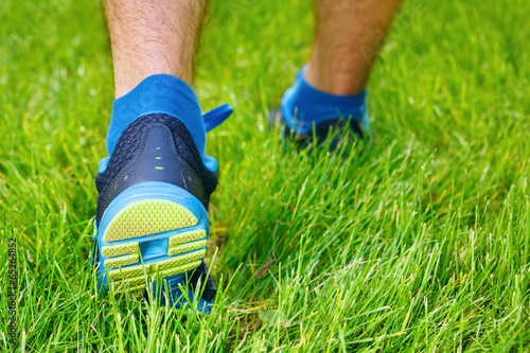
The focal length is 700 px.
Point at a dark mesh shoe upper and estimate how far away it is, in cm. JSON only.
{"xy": [139, 161], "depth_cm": 57.6}
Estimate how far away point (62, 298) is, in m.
0.583
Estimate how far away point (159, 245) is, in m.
0.562
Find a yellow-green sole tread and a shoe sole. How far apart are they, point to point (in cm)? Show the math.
Yellow-green sole tread: pixel (156, 266), depth ≈ 56.6 cm
Shoe sole: pixel (151, 236), depth ≈ 55.2 cm
Difference in the image plane ≈ 2.5 cm
Depth difference = 56.6 - 55.2 = 1.4 cm
Total distance = √(difference in the image plane² + depth difference²) = √(2.5² + 1.4²) = 2.9 cm
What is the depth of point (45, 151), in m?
0.815
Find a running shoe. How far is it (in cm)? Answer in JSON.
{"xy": [156, 212], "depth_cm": 54.4}
